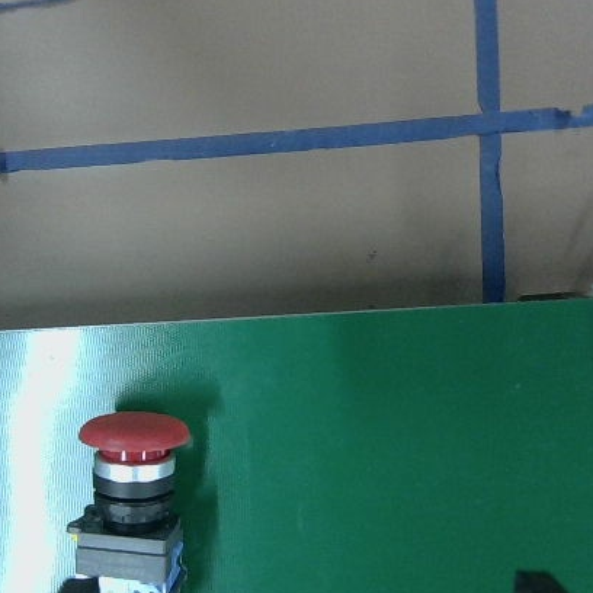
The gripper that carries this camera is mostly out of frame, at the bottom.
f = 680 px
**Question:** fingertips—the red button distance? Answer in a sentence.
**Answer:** That's about 10.6 cm.

